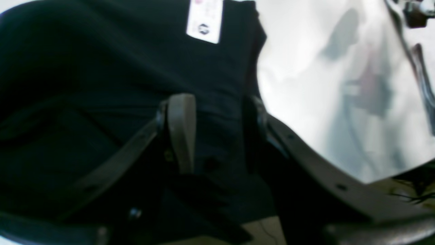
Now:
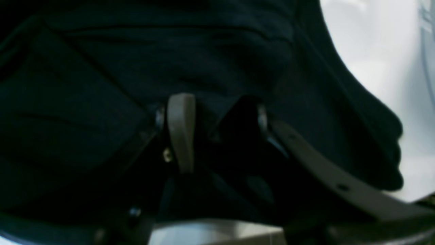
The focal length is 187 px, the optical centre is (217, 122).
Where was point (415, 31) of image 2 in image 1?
[318, 87]
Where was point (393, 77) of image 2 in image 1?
[306, 116]
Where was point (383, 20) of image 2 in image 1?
[298, 81]
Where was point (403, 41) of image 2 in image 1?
[311, 93]
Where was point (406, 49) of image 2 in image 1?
[313, 99]
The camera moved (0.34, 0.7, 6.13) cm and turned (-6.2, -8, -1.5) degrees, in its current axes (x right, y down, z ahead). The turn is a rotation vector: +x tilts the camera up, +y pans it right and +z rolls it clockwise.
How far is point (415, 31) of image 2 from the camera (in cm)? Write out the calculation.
Match in image 1: (318, 87)
Lens distortion: too large to triangulate
Depth by eye ≈ 13.5 cm
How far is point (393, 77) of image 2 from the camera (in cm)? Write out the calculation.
Match in image 1: (306, 116)
Lens distortion: small
Without the rotation = (306, 116) rotated by (6.2, 8, 1.5) degrees = (342, 97)
Shift in x = 342 − 393 = -51 px
Pixels from centre = 342 − 217 = 125 px
Depth = (focal length × move right − pixels from centre × move ahead) ÷ shift = (187 × 0.34 − 125 × 6.13) ÷ (-51) = (63.58 − 766.25) ÷ (-51) = -702.67 ÷ (-51) = 13.8 cm
